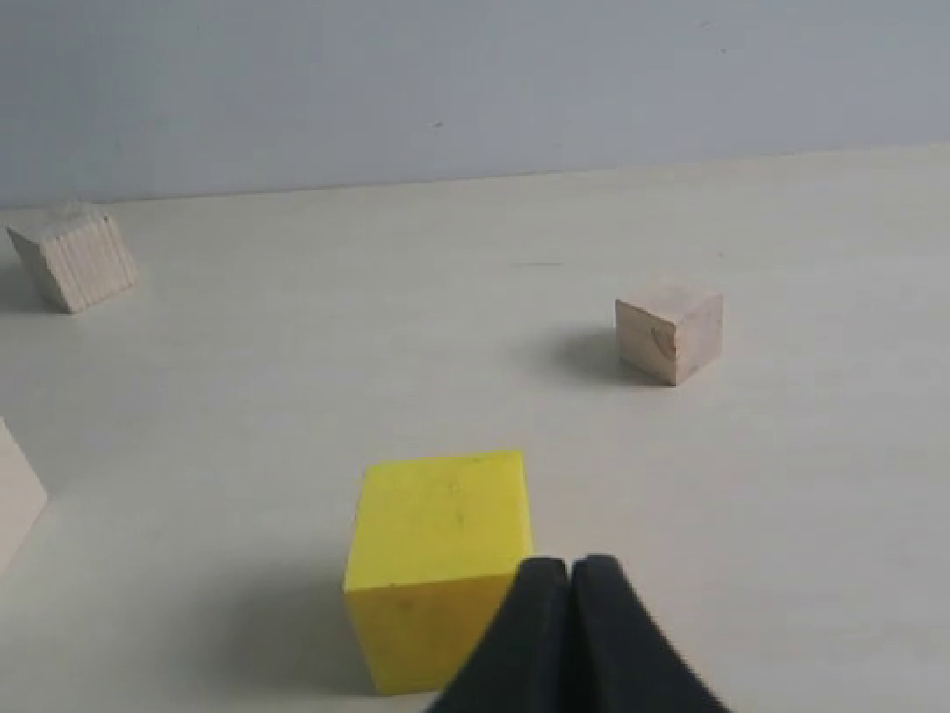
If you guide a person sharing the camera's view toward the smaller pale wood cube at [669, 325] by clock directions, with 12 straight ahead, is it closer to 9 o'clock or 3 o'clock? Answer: 3 o'clock
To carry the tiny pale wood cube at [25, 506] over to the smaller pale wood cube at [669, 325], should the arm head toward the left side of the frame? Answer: no
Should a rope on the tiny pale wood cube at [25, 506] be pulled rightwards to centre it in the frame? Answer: yes
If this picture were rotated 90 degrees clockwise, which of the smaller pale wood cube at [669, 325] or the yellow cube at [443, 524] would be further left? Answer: the yellow cube
